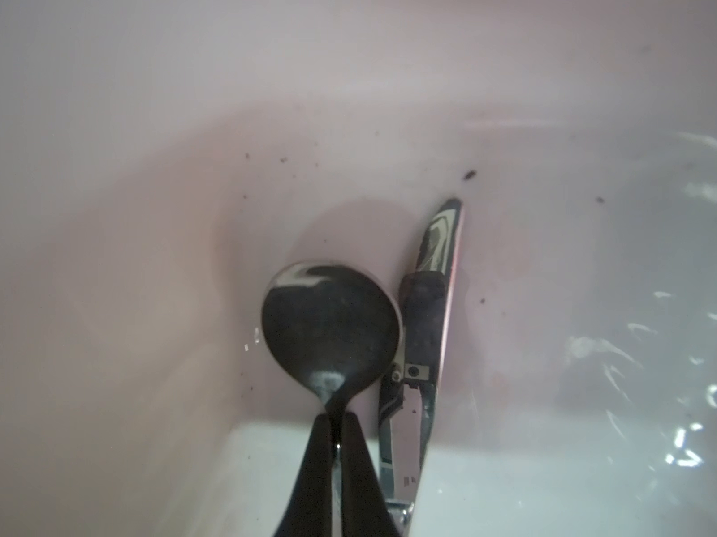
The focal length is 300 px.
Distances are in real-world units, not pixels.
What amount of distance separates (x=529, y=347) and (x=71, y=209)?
4.89 inches

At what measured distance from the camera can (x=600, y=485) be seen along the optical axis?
0.330ft

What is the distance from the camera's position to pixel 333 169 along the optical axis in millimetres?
69

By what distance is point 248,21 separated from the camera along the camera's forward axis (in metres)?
0.058

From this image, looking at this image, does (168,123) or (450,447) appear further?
(450,447)

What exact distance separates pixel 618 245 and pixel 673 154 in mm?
20

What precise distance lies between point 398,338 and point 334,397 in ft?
0.077

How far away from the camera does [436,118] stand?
6.6 centimetres

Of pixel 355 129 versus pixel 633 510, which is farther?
pixel 633 510

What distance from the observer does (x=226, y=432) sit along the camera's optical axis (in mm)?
99

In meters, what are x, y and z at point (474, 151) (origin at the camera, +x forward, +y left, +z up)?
(0.068, -0.025, 0.024)

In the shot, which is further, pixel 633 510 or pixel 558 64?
pixel 633 510

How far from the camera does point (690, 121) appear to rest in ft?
0.218

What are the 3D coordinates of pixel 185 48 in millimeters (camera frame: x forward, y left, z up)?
(59, 36, 43)

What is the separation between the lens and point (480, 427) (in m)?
0.095

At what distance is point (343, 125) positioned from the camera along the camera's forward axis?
66mm

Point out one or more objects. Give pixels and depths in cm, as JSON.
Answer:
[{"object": "dark spoon", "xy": [331, 325], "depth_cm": 7.6}, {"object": "knife", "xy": [429, 302], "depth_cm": 7.8}]

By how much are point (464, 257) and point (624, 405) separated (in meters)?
0.062
